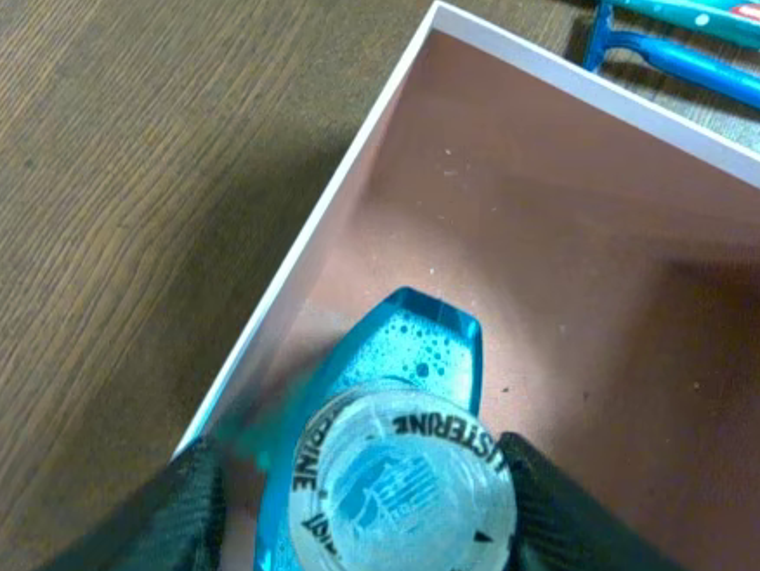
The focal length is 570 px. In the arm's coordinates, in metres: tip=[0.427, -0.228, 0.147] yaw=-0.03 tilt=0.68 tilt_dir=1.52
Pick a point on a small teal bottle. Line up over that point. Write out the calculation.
Small teal bottle: pixel (413, 347)
Going straight down, the gripper lands at: (356, 464)
Offset right in the image ≈ 0.012 m
Offset up in the image ≈ 0.021 m
Image right, in the arm's axes = (cos(yaw), sin(yaw)) = (cos(-0.03), sin(-0.03)) = (1.000, -0.030)
Image up, in the arm's axes = (-sin(yaw), cos(yaw)) = (0.030, 1.000)
Move = offset right × image right + offset up × image up = 0.012 × (1.000, -0.030) + 0.021 × (0.030, 1.000) = (0.013, 0.021) m
New position = tip + move = (0.427, -0.228) + (0.013, 0.021) = (0.440, -0.207) m
Distance to move = √(0.013² + 0.021²) = 0.025 m
Already lined up (within 0.02 m)? 0.025 ≥ 0.02, so no
